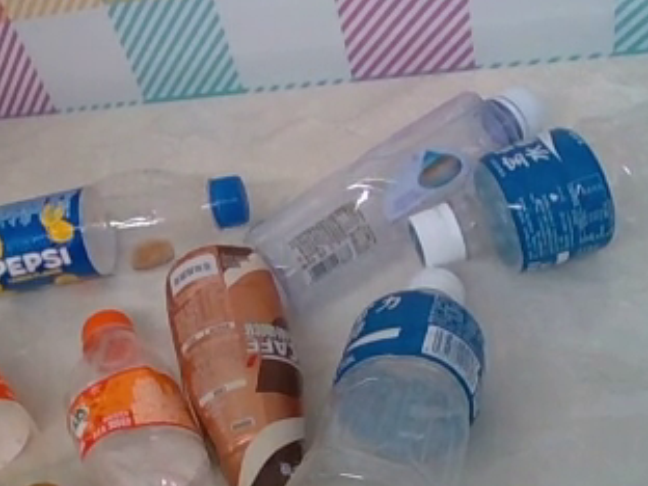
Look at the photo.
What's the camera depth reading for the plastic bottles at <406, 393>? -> Approx. 0.329 meters.
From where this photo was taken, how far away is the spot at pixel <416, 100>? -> Approx. 0.571 meters.
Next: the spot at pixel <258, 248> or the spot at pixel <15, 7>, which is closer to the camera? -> The spot at pixel <258, 248>.
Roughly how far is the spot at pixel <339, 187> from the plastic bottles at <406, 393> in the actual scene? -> Approx. 0.146 meters.
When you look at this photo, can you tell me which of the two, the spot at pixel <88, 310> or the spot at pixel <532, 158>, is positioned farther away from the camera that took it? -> The spot at pixel <88, 310>.
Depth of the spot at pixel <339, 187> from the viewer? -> Approx. 0.442 meters.
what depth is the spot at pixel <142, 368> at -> Approx. 0.392 meters.
